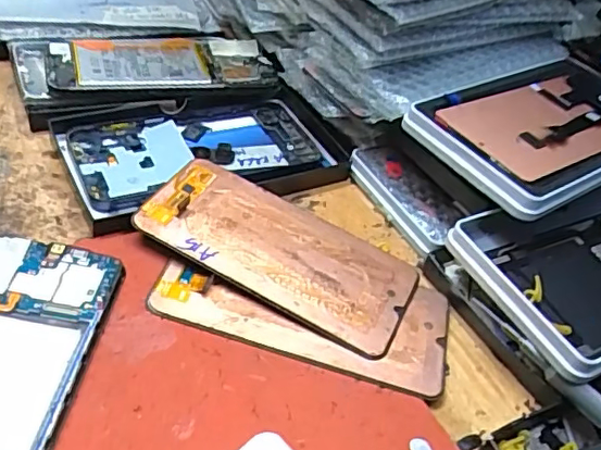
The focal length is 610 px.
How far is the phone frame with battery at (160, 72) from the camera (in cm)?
45.3
